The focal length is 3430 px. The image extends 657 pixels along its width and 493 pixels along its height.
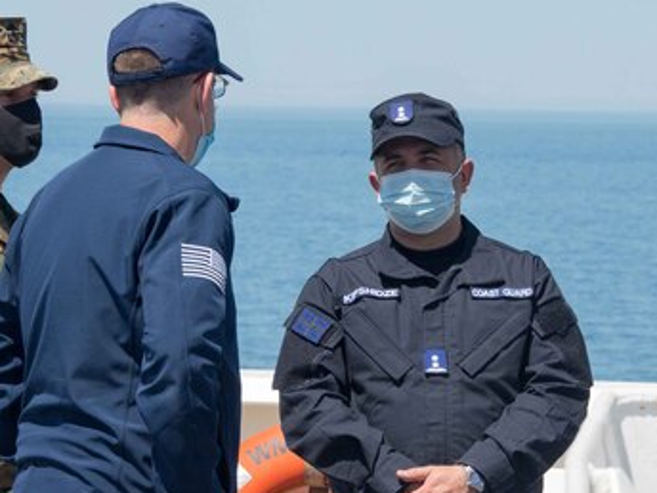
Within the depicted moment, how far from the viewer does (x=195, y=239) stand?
5389mm

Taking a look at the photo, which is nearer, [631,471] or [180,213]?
[631,471]

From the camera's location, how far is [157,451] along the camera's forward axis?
209 inches

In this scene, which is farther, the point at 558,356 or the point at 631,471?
the point at 558,356

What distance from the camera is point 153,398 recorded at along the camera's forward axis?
5.27m

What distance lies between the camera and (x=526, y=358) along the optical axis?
6.84 metres

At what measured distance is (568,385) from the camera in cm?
673

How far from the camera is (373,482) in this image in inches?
257

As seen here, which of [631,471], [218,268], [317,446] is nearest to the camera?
[631,471]

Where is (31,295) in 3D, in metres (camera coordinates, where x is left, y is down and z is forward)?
(0.48, 0.08, 5.61)

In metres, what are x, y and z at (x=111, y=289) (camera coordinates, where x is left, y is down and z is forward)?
(0.34, 0.07, 5.44)

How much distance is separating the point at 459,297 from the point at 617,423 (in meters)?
2.29

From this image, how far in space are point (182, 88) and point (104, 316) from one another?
1.70ft

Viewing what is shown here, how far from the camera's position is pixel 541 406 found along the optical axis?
667 cm

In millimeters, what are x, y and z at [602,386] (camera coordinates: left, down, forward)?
(-684, 350, 8558)

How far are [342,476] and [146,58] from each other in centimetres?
118

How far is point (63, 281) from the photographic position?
216 inches

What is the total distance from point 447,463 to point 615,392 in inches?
78.8

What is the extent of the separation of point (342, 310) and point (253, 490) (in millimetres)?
2398

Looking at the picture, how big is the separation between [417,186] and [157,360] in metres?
1.79

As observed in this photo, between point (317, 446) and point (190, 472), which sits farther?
point (317, 446)

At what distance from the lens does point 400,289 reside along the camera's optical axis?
6.92 metres

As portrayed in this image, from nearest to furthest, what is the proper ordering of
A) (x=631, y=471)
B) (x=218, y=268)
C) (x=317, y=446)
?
(x=631, y=471), (x=218, y=268), (x=317, y=446)
